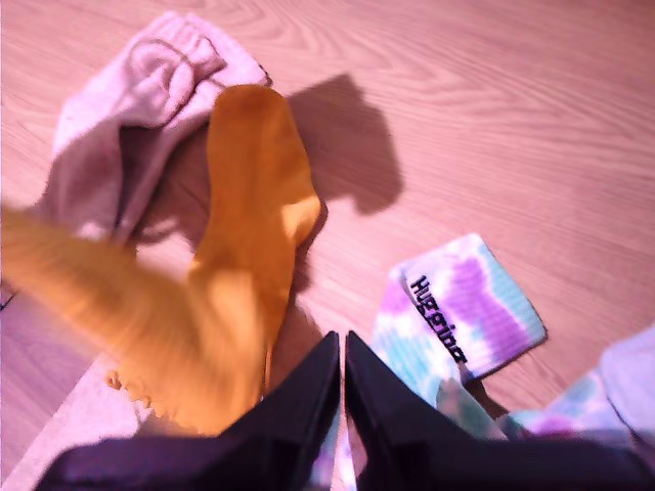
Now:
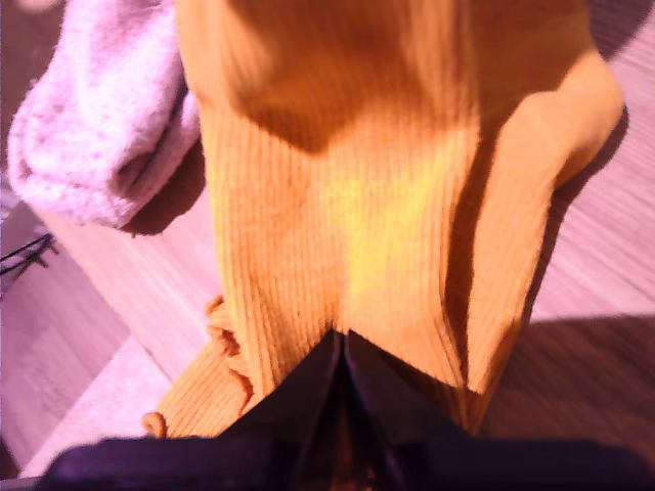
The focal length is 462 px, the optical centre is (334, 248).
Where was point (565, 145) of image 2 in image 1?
[295, 225]
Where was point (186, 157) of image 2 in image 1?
[121, 246]
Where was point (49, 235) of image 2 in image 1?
out of view
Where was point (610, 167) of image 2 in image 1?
[321, 233]
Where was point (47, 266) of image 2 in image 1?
out of view
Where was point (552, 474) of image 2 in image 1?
on the gripper
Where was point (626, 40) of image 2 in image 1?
[326, 182]
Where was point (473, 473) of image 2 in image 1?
on the gripper
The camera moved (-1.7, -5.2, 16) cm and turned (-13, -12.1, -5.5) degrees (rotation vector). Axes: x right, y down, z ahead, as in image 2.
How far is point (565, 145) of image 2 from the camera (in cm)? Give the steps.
In image 1: (295, 225)
Lens distortion: small
Corrected for the turn = (295, 225) rotated by (13, 12.1, 5.5) degrees = (401, 117)
Disparity in x = 401 − 565 = -164 px
Pixels from centre = 401 − 334 = 67 px
Depth = (focal length × move right − pixels from centre × move ahead) / disparity = (462 × (-1.7) − 67 × 16) / (-164) = (-785.4 − 1072) / (-164) = -1857.4 / (-164) = 11.3 cm
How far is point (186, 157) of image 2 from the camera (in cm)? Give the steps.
In image 1: (121, 246)
Lens distortion: small
Corrected for the turn = (121, 246) rotated by (13, 12.1, 5.5) degrees = (232, 128)
Disparity in x = 232 − 186 = 46 px
Pixels from centre = 232 − 334 = -102 px
Depth = (focal length × move right − pixels from centre × move ahead) / disparity = (462 × (-1.7) − (-102) × 16) / 46 = (-785.4 − (-1632)) / 46 = 846.6 / 46 = 18.4 cm
